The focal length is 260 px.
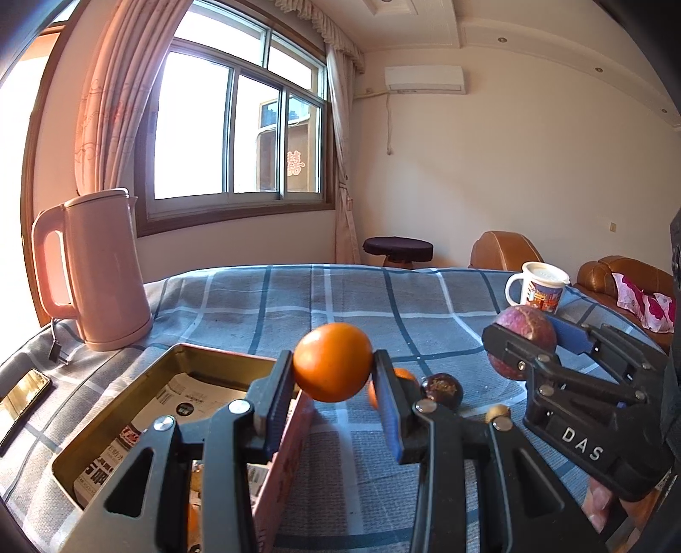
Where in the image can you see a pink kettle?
[90, 272]

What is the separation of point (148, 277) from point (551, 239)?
3033mm

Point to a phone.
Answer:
(21, 396)

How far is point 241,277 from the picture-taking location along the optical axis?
429 mm

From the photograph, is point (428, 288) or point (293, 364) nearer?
point (293, 364)

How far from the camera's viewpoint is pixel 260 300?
1.302 ft

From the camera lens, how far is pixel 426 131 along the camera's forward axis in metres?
2.031

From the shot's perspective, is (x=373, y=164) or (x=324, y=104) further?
(x=373, y=164)

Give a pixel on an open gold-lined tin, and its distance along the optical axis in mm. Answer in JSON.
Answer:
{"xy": [141, 419], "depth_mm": 165}

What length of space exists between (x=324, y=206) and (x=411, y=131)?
3.798ft

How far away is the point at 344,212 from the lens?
2362 mm

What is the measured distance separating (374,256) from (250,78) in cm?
189.0

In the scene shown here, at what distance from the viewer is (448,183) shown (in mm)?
2115

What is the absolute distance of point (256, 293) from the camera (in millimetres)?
407

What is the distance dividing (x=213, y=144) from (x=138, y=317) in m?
1.291

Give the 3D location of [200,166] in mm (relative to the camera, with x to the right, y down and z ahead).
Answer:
(-722, -678, 1171)

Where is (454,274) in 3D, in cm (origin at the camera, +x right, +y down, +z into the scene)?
(22.9, -3.1, 45.1)

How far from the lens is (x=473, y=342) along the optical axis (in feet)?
1.052

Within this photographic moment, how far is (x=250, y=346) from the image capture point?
12.54 inches

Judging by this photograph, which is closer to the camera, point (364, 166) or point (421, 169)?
point (421, 169)
